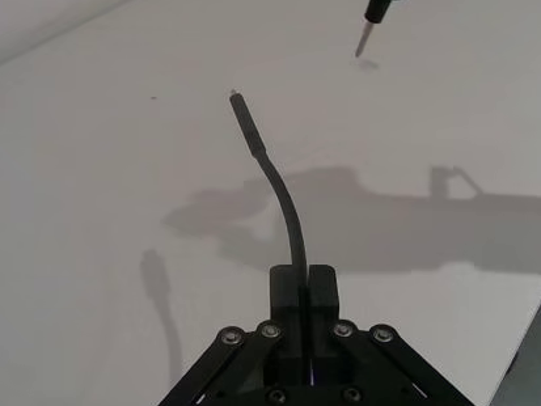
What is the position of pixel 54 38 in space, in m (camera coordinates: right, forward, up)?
(-0.251, 0.621, 0.190)

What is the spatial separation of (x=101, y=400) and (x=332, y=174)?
0.221 metres

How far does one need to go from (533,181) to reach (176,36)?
401 millimetres

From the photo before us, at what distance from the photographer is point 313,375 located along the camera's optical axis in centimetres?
15.0

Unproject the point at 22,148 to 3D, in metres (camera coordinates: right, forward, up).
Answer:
(-0.208, 0.442, 0.045)

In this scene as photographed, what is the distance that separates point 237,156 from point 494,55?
0.931 ft

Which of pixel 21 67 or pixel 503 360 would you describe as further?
pixel 21 67

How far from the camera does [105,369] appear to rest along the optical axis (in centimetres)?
28.8

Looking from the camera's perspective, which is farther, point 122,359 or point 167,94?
point 167,94

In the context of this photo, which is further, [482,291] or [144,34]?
[144,34]

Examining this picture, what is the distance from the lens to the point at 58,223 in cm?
36.9

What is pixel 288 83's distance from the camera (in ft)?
1.592

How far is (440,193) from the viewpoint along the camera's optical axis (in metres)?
0.367

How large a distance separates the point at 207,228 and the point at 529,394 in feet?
2.686

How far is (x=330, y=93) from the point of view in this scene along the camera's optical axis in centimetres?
47.0

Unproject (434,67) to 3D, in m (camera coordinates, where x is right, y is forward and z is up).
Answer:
(0.156, 0.497, 0.128)

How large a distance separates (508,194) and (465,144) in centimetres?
6.1

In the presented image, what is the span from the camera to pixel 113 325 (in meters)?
0.308

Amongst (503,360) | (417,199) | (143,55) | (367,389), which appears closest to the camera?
(367,389)

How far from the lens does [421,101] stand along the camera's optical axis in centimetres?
45.4

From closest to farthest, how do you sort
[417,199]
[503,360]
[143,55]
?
[503,360] → [417,199] → [143,55]

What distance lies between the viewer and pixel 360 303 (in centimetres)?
30.3

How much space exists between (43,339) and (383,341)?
235 millimetres
